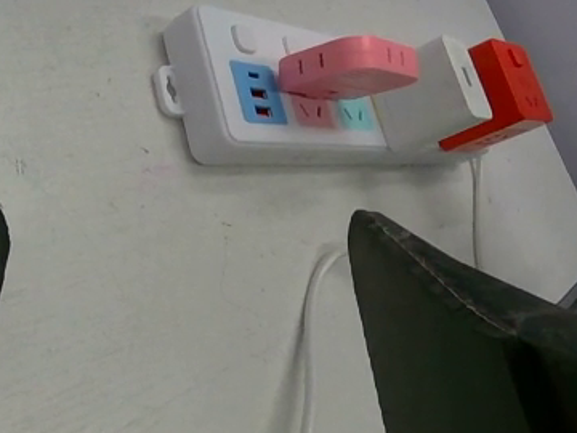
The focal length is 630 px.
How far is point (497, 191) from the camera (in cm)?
55.2
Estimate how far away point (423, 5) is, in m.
0.598
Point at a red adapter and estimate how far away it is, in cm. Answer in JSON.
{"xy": [504, 66], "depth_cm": 40.8}
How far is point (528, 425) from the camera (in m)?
0.068
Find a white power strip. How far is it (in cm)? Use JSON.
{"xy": [218, 84], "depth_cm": 30.5}
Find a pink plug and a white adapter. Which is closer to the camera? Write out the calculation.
Pink plug: at (358, 66), depth ≈ 29.7 cm
White adapter: at (446, 103), depth ≈ 36.4 cm
Comparison: 29.7 < 36.4
Closer to the camera: pink plug
